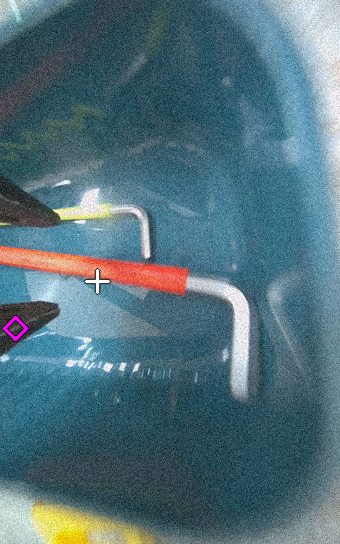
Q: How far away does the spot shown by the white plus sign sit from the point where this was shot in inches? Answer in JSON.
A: {"result_in": 5.1}
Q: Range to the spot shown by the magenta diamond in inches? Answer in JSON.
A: {"result_in": 2.6}
